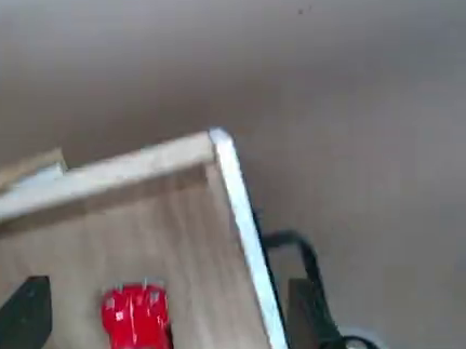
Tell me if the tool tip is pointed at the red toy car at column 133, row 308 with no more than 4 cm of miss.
nope
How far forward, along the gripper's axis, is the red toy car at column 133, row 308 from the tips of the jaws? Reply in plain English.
The gripper's remaining advance to be level with the red toy car at column 133, row 308 is 12.5 cm.
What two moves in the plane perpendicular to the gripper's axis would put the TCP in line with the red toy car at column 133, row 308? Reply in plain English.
The sideways and vertical offset from the gripper's axis to the red toy car at column 133, row 308 is 3.6 cm left and 7.6 cm down.
